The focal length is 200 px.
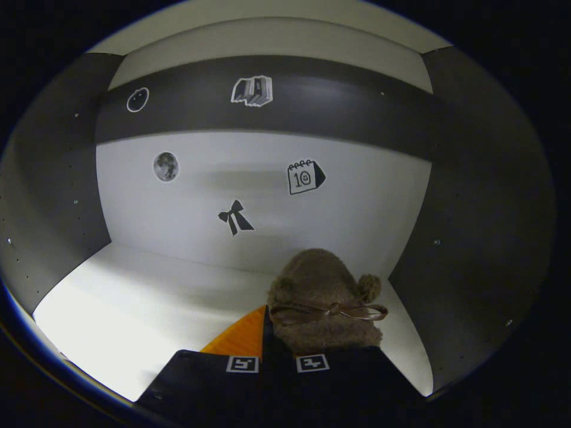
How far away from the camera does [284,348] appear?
7.4cm

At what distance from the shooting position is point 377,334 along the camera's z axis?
0.080 metres

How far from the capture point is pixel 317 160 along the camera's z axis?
0.638ft

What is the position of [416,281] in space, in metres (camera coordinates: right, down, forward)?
(0.174, 0.098, 0.189)

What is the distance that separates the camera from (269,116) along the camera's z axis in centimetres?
17.6

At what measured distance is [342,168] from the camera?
19.7cm

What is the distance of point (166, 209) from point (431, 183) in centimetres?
34.9

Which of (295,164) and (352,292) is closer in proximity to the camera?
(352,292)

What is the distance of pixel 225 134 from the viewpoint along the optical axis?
0.599ft

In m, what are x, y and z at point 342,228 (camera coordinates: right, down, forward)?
(0.071, 0.020, 0.226)

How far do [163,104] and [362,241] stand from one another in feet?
1.075

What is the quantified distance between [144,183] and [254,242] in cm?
18.0

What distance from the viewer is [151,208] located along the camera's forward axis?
216 millimetres

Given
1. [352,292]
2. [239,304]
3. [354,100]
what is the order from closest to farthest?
[352,292] < [354,100] < [239,304]

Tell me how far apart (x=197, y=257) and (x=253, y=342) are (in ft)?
0.663

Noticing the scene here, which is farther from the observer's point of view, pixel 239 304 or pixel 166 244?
pixel 166 244

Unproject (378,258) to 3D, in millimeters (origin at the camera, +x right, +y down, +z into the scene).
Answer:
(136, 72, 244)

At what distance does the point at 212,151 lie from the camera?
0.190 m

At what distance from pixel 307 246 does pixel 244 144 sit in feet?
0.521

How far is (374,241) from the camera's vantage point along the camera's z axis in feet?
0.764

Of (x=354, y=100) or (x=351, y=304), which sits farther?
(x=354, y=100)

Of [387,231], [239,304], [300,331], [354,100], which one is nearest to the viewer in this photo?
[300,331]

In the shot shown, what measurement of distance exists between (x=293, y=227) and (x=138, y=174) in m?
0.227
